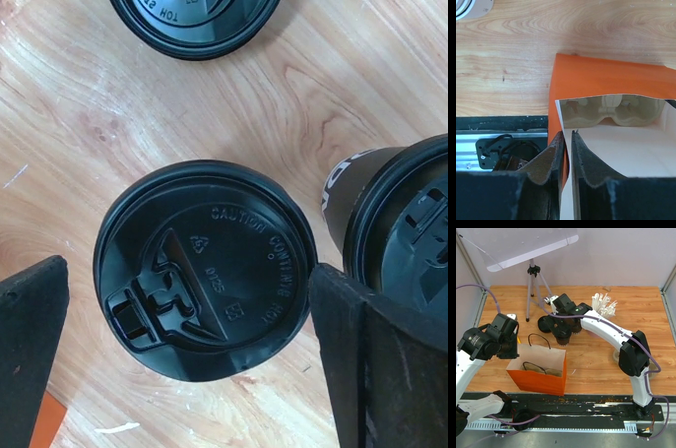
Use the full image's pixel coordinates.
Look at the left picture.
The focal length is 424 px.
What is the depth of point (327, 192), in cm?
25.5
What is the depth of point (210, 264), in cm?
15.7
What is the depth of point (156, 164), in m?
0.27
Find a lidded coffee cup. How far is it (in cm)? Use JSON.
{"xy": [204, 268], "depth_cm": 15.8}
